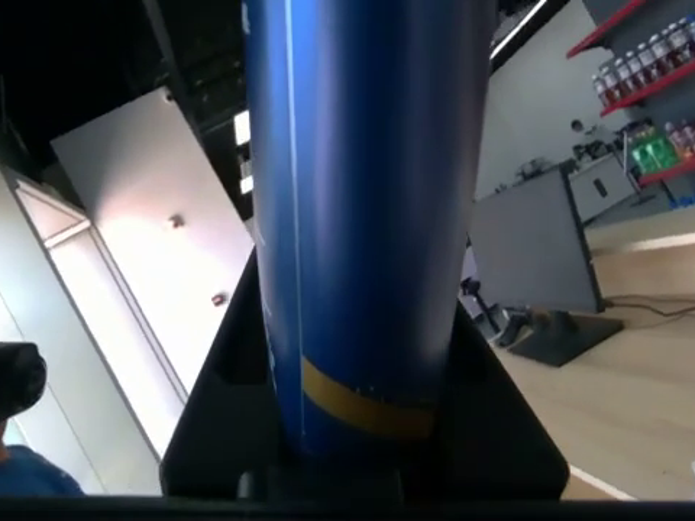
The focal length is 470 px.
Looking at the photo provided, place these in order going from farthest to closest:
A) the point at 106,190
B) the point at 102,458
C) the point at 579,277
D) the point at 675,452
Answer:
the point at 106,190 > the point at 102,458 > the point at 579,277 > the point at 675,452

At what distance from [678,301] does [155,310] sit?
12.554 feet

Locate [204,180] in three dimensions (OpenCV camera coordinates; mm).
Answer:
(-1341, -753, 4313)

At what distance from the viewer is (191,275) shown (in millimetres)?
4138

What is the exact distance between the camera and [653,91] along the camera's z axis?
8.801 ft

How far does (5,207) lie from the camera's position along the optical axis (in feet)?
9.405

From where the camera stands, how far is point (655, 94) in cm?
269.5

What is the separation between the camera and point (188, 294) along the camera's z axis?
4102 mm

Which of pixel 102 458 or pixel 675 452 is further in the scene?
pixel 102 458

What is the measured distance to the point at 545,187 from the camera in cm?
101.5

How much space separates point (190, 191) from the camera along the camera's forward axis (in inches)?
168.09

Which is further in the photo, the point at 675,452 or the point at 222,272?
the point at 222,272

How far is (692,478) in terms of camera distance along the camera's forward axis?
58.4cm

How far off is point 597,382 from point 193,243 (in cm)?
380.8

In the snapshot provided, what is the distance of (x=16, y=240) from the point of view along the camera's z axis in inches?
112.00

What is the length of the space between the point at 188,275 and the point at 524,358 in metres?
3.504

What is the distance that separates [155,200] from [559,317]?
12.578 feet

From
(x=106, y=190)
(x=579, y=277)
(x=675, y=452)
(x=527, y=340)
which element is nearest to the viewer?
(x=675, y=452)

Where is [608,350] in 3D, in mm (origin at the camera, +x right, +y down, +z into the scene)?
(510, 178, 974)

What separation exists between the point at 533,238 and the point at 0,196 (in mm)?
3245

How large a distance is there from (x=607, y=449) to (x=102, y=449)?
289.5 centimetres

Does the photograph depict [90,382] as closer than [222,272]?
Yes

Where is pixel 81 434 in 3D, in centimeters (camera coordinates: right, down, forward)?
(-161.8, 106.6, 271.6)
